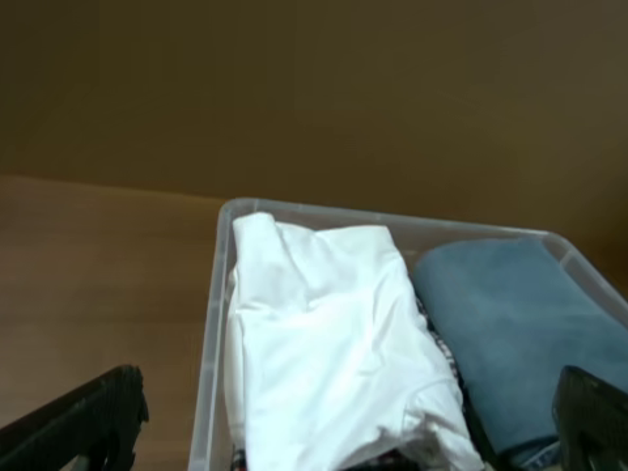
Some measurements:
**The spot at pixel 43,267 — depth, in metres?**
0.474 metres.

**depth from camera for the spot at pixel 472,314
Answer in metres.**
0.355 metres.

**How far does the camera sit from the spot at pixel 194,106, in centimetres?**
55.2 centimetres.

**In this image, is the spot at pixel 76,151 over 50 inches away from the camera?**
No.

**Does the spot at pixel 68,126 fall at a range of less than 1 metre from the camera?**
Yes.

